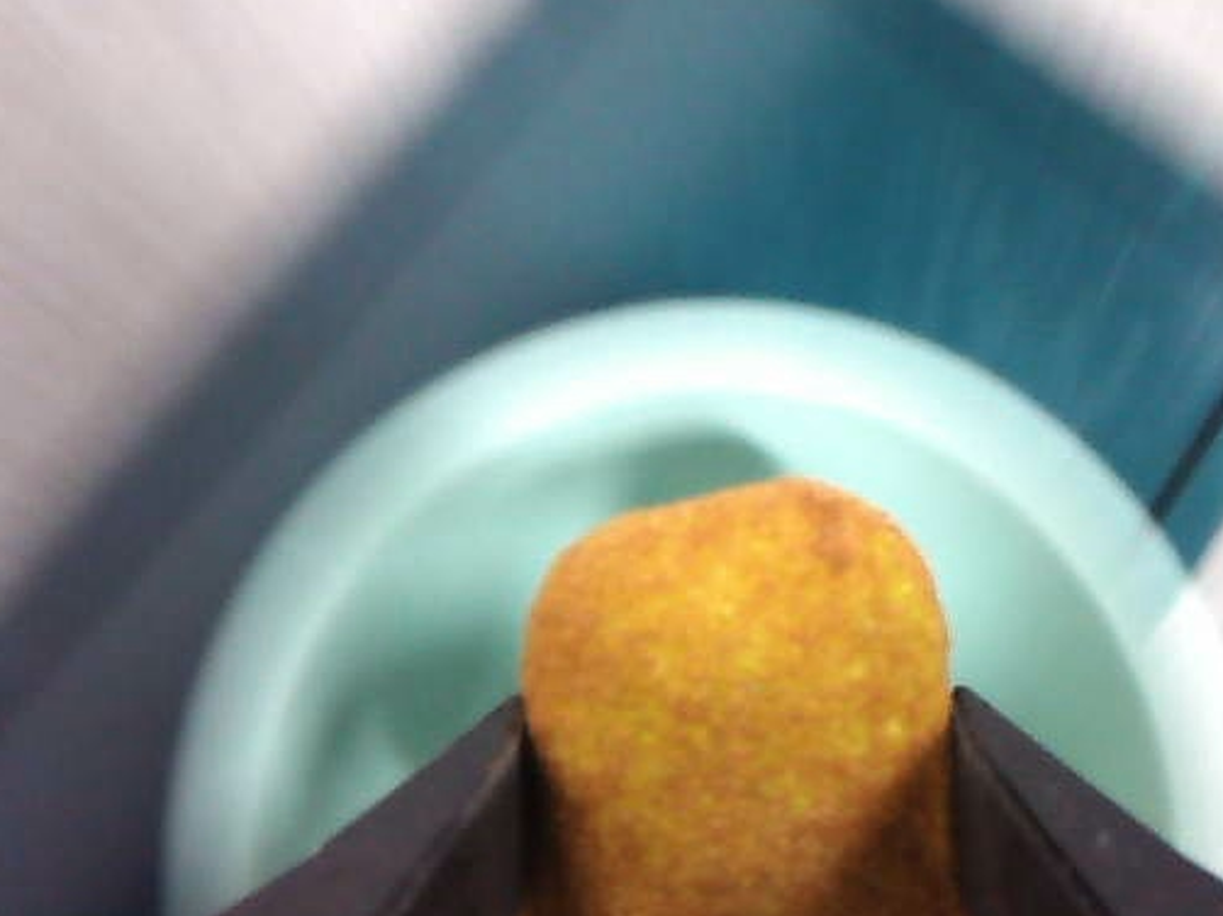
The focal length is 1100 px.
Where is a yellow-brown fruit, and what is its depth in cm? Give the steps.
Position in the image: (741, 778)
Edge pixels: (537, 760), (951, 760)
Span in pixels = 951 − 537 = 414 px
Physical span ≈ 4.1 cm
Depth = focal length × physical span ÷ span in pixels = 1100 × 4.1 ÷ 414 = 10.9 cm
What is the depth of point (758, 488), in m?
0.12
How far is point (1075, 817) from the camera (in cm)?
9.2
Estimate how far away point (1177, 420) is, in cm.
20.7
